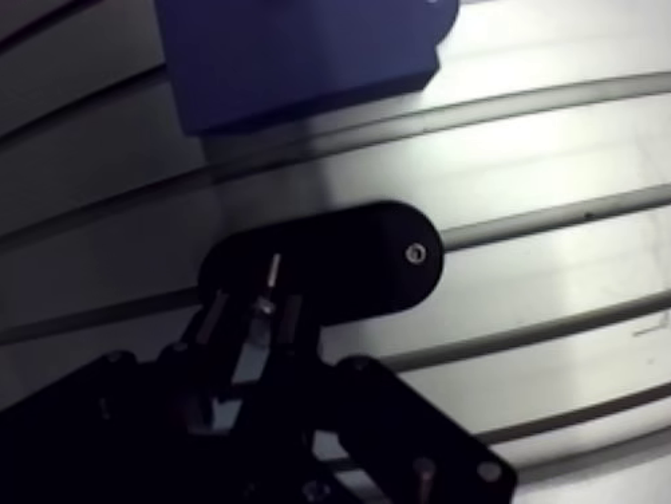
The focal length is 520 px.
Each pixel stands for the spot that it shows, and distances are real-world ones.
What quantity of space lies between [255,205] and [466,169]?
8.9 centimetres

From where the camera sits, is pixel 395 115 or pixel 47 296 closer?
pixel 395 115

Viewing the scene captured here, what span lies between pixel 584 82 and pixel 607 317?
107 mm

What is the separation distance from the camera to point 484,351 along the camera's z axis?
0.731ft

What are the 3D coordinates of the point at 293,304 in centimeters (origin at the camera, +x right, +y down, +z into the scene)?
(-1.4, 1.8, 17.1)

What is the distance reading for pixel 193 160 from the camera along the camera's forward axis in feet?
0.700

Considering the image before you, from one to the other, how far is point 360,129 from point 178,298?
113mm

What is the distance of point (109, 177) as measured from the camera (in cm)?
21.9

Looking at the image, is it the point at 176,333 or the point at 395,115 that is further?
the point at 176,333

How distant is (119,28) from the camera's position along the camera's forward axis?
20.3cm

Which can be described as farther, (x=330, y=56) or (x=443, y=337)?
(x=443, y=337)

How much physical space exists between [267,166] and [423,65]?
3.99 inches

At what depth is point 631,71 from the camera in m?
0.184

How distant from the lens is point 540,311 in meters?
0.212

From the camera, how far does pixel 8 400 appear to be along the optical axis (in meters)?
0.257

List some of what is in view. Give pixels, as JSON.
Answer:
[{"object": "small metallic bolt", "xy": [260, 307]}]

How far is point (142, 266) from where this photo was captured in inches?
8.94

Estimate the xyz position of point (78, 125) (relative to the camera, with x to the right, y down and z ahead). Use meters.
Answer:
(-0.121, -0.060, 0.215)
